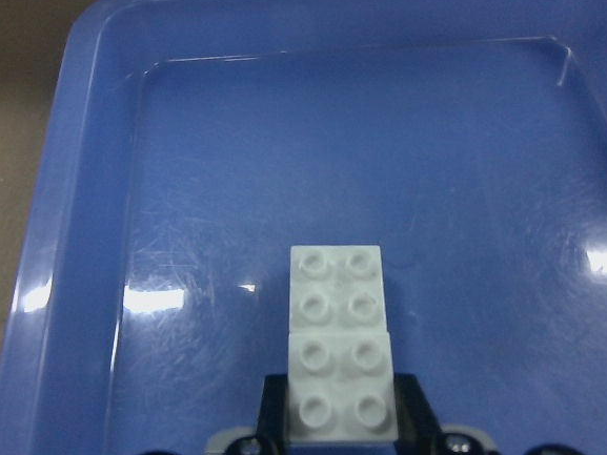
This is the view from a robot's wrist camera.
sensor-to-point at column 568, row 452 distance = 0.104 m.
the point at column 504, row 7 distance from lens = 0.244 m.
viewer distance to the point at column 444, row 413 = 0.166 m.
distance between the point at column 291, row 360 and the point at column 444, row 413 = 0.057 m.
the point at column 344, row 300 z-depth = 0.165 m.
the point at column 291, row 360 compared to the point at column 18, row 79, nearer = The point at column 291, row 360.
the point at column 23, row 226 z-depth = 0.205 m.
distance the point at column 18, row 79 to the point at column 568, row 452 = 0.276 m.
